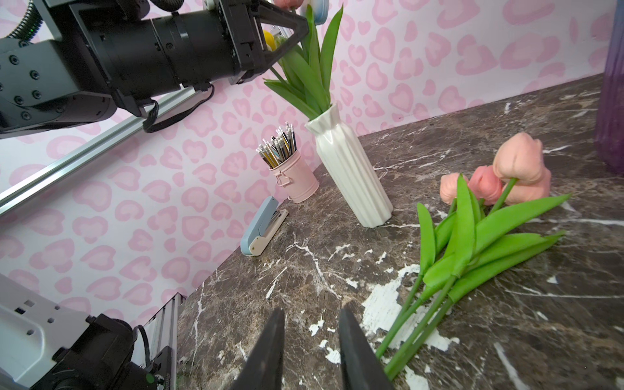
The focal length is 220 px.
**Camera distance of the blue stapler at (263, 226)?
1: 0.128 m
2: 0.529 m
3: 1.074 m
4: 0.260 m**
2: 0.529 m

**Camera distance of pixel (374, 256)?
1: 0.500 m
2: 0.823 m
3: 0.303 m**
3: 0.303 m

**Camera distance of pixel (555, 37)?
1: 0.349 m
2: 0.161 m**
1: 0.349 m

